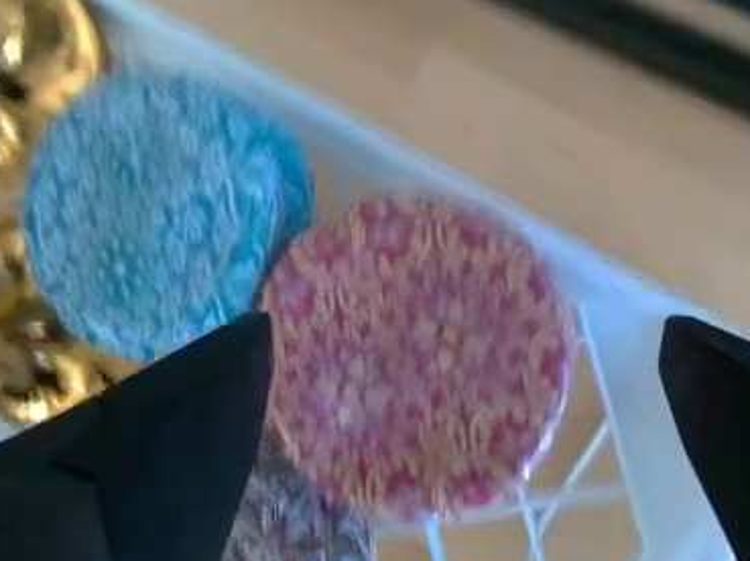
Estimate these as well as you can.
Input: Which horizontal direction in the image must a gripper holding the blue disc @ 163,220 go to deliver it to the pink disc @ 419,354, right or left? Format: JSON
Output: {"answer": "right"}
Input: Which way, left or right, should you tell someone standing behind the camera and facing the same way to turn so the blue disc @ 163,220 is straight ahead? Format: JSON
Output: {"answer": "left"}
